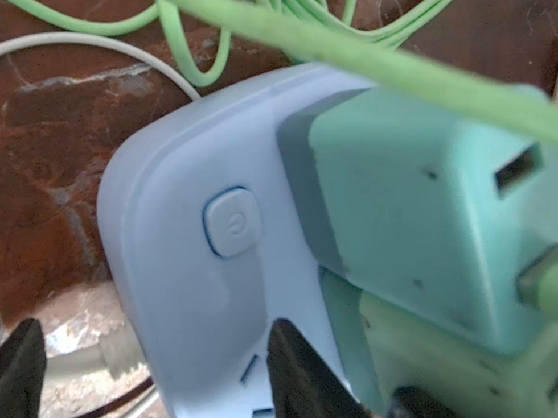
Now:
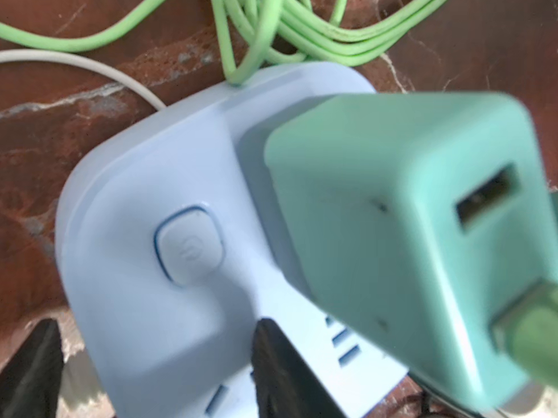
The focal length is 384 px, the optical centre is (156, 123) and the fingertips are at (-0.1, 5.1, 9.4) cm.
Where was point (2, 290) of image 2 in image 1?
[27, 260]
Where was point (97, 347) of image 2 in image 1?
[143, 314]
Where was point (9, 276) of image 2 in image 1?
[34, 246]
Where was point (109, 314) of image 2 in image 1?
[157, 281]
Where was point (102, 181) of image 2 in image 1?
[160, 157]
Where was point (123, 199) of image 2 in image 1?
[179, 175]
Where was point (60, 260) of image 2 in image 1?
[113, 229]
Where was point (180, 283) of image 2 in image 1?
[224, 255]
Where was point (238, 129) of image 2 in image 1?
[281, 115]
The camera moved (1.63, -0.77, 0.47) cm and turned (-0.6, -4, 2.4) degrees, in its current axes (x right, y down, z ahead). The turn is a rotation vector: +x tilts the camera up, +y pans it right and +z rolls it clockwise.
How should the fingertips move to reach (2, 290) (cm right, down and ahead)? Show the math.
Same point in image 1: (27, 260)
Lens distortion: small
Corrected for the turn = (27, 260) rotated by (0.6, 4, -2.4) degrees = (62, 257)
Shift in x = 62 - 2 = 60 px
Pixels from centre = 62 - 156 = -94 px
Depth = (focal length * move right - pixels from centre * move ahead) / shift = (384 * 1.63 - (-94) * 0.47) / 60 = (625.92 - (-44.18)) / 60 = 670.1 / 60 = 11.2 cm
Right of the camera: about -4.5 cm
Down from the camera: about 4.6 cm
From the fingertips = (right, down, depth) - fingertips = (-4.5, 4.6, 11.2) - (-0.1, 5.1, 9.4) = (-4.4, -0.5, 1.8) cm
If I closed now, would that point be between the fingertips? no
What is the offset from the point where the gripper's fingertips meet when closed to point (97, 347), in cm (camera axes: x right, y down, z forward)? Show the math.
Same point in image 1: (143, 314)
Lens distortion: small
Corrected for the turn = (143, 314) rotated by (0.6, 4, -2.4) degrees = (178, 309)
Shift in x = 178 - 97 = 81 px
Pixels from centre = 178 - 156 = 22 px
Depth = (focal length * move right - pixels from centre * move ahead) / shift = (384 * 1.63 - 22 * 0.47) / 81 = (625.92 - 10.34) / 81 = 615.58 / 81 = 7.6 cm
Right of the camera: about -1.2 cm
Down from the camera: about 4.2 cm
From the fingertips = (right, down, depth) - fingertips = (-1.2, 4.2, 7.6) - (-0.1, 5.1, 9.4) = (-1.1, -0.9, -1.8) cm
If I closed now, would that point be between the fingertips? maybe
